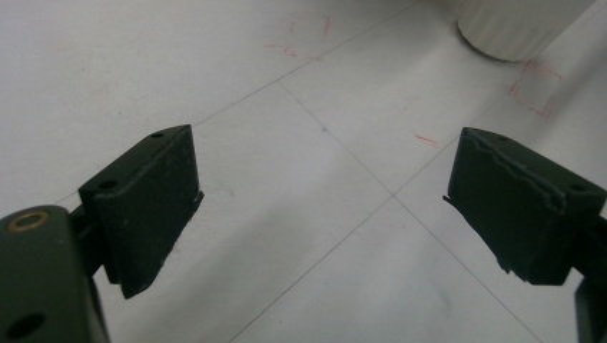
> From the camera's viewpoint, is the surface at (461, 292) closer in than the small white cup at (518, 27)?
yes
